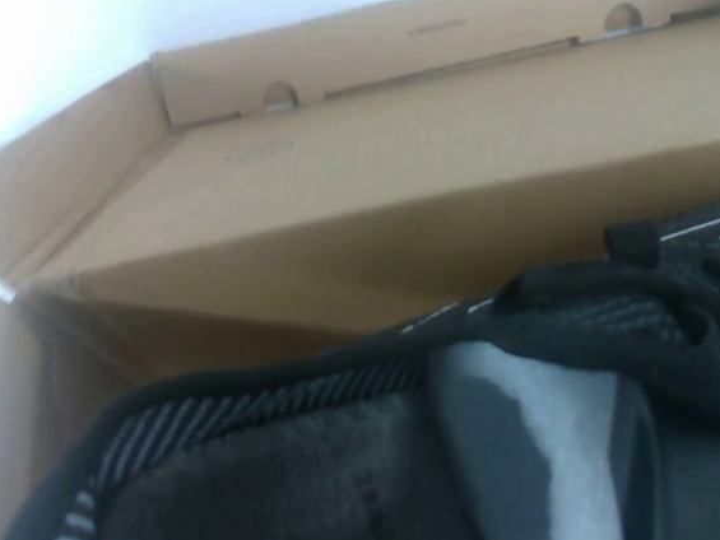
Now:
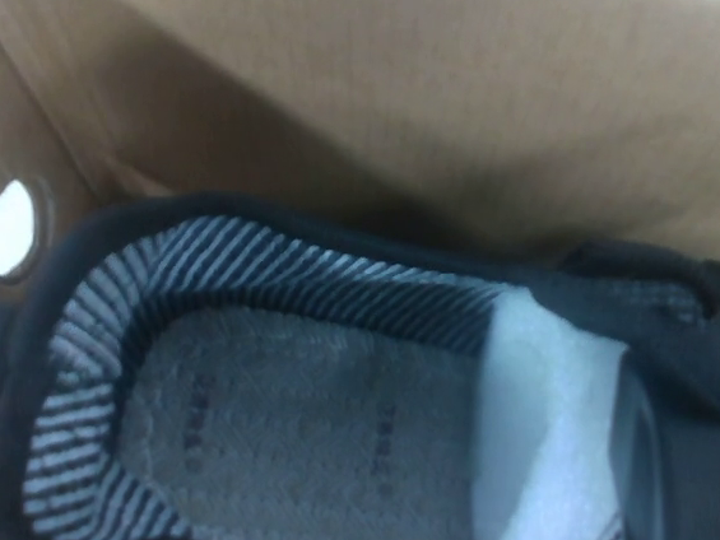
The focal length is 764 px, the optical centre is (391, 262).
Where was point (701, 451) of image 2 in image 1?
on the gripper
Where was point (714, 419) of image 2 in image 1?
on the gripper
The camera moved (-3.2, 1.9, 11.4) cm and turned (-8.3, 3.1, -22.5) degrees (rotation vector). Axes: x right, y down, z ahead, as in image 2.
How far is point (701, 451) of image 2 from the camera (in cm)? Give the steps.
Same point in image 1: it moves with the camera, so can't triangulate
Estimated depth ≈ 8.7 cm
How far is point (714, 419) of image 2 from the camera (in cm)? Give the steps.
Same point in image 1: it moves with the camera, so can't triangulate
Estimated depth ≈ 9.3 cm
